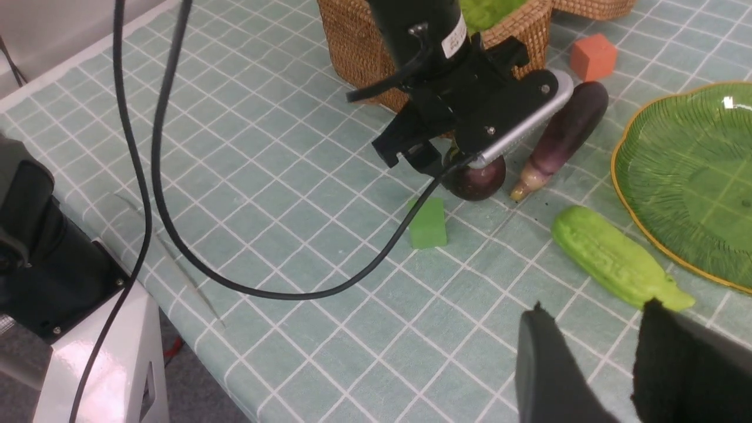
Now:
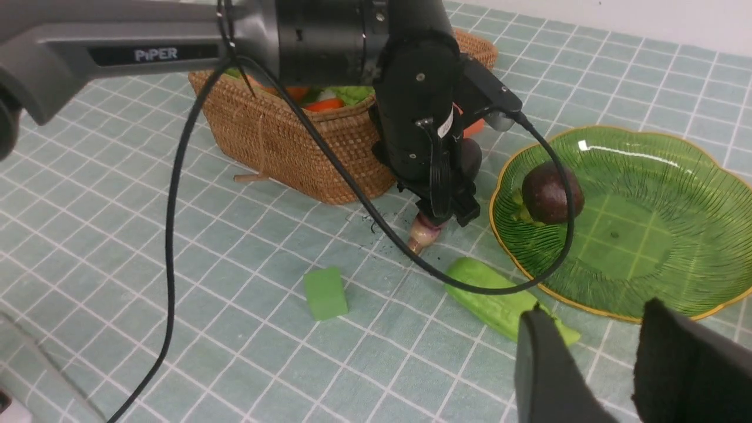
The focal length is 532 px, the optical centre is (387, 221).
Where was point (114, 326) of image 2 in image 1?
[225, 226]
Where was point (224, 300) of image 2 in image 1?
[328, 216]
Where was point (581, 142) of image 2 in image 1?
[727, 99]
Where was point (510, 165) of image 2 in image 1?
[639, 115]
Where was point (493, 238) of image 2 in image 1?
[609, 190]
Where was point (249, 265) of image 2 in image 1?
[353, 187]
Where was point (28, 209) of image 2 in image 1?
[153, 108]
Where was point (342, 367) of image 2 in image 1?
[435, 296]
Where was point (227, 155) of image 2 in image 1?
[341, 76]
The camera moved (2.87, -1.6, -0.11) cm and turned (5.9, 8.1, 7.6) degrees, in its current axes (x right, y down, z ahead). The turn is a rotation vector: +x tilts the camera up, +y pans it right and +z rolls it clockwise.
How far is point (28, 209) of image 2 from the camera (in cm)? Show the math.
Same point in image 1: (153, 108)
Lens distortion: small
With the camera's turn undone = (153, 108) rotated by (-5.9, -8.1, -7.6) degrees = (50, 197)
Shift in x = 50 - 28 = 22 px
Pixels from centre = 50 - 387 = -337 px
Depth = (focal length · move right - pixels from centre · move ahead) / shift = (532 · 2.87 - (-337) · (-0.11)) / 22 = (1526.84 - 37.07) / 22 = 1489.77 / 22 = 67.7 cm
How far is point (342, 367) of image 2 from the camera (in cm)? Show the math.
Same point in image 1: (435, 296)
Lens distortion: small
With the camera's turn undone = (435, 296) rotated by (-5.9, -8.1, -7.6) degrees = (373, 350)
Shift in x = 373 - 342 = 31 px
Pixels from centre = 373 - 387 = -14 px
Depth = (focal length · move right - pixels from centre · move ahead) / shift = (532 · 2.87 - (-14) · (-0.11)) / 31 = (1526.84 - 1.54) / 31 = 1525.3 / 31 = 49.2 cm
